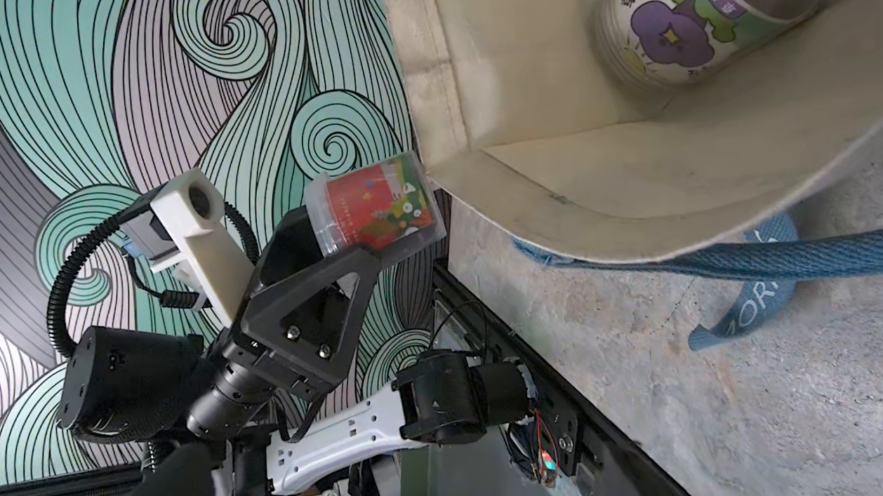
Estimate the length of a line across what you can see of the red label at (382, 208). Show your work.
Physical size ~ 4.4 cm
Opposite edges: (367, 168), (395, 240)
Size in the image = sqrt((395 - 367)**2 + (240 - 168)**2) = 77 px
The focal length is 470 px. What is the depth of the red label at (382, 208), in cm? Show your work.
Depth = focal length * physical size / size in the image = 470 * 4.4 / 77 = 26.9 cm
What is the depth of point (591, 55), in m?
0.31
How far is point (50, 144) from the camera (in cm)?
64.4
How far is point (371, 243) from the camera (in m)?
0.28
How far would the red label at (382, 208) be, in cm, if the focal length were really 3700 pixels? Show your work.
Depth = focal length * physical size / size in the image = 3700 * 4.4 / 77 = 211.4 cm
